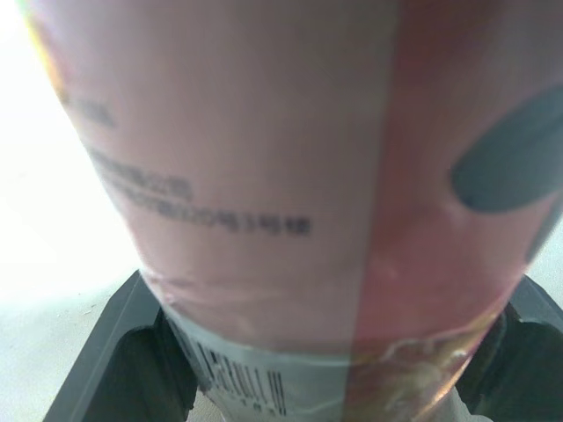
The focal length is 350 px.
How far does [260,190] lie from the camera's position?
0.144ft

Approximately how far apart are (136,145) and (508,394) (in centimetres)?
7.6

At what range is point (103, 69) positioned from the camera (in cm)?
4.3

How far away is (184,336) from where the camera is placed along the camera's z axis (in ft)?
0.200

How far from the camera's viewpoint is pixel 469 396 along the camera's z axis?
6.8 centimetres

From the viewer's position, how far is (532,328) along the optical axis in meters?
0.058

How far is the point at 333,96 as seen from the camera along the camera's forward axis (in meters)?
0.039

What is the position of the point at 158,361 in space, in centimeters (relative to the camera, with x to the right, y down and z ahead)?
(-2.3, 2.8, 6.3)

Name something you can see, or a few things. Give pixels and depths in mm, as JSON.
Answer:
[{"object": "barcode strip", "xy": [237, 382], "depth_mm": 59}]

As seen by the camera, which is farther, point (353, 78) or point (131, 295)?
point (131, 295)

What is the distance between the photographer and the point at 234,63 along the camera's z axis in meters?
0.039

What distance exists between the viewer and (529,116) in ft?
0.142

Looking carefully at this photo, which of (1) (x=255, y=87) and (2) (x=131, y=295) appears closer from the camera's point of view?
(1) (x=255, y=87)

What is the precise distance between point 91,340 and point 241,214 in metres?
0.037

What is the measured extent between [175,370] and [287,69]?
0.189ft

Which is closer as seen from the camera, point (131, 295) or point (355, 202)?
point (355, 202)

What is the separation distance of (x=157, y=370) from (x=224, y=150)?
0.148 feet

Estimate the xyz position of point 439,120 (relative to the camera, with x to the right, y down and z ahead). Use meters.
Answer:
(0.018, -0.011, 0.041)
